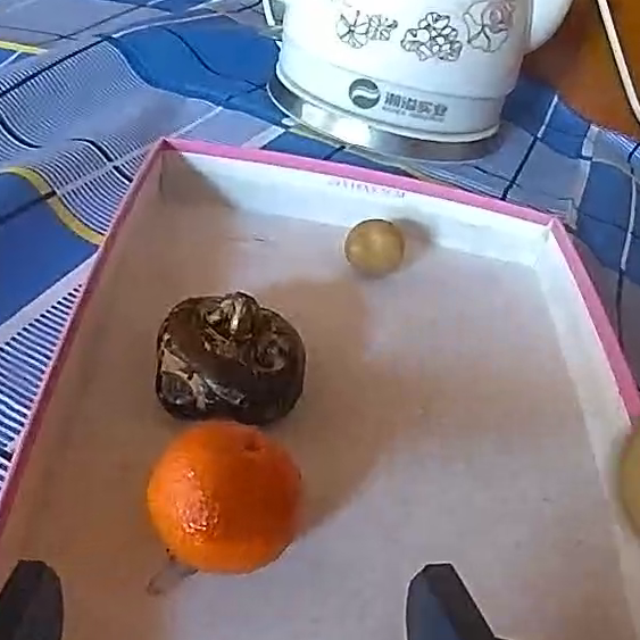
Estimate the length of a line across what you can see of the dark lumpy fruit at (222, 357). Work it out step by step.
Real size ≈ 4.6 cm
Edge pixels: (156, 355), (305, 360)
Apparent size = √((305 - 156)² + (360 - 355)²) = 149 px
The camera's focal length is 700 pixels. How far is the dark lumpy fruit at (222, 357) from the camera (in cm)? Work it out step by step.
Distance from the camera = focal length · real size / apparent size = 700 · 4.6 / 149 = 21.6 cm
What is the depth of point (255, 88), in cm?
42.3
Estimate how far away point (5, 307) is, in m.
0.250
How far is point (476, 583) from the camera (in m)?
0.192
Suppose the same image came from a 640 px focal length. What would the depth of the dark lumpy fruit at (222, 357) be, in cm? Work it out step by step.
Distance from the camera = focal length · real size / apparent size = 640 · 4.6 / 149 = 19.8 cm
